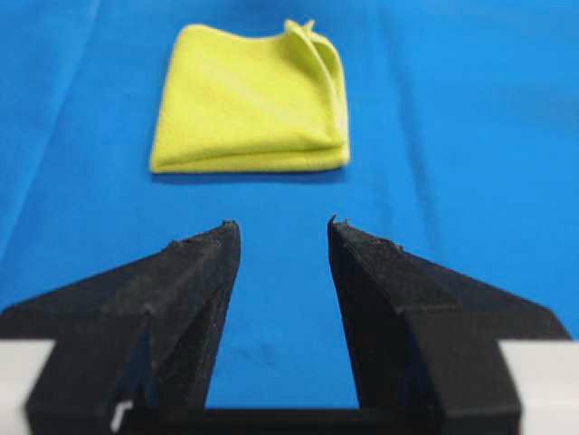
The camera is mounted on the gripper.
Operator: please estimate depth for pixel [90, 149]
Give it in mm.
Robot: 428 mm
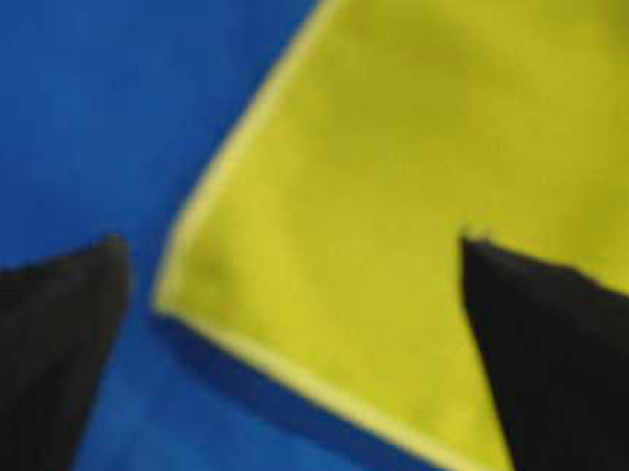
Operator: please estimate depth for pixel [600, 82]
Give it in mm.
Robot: 310 mm
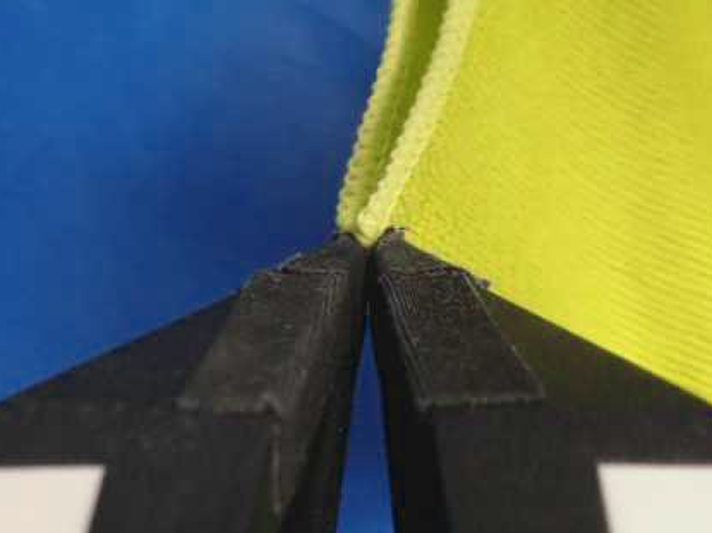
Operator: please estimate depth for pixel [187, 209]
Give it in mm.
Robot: 210 mm
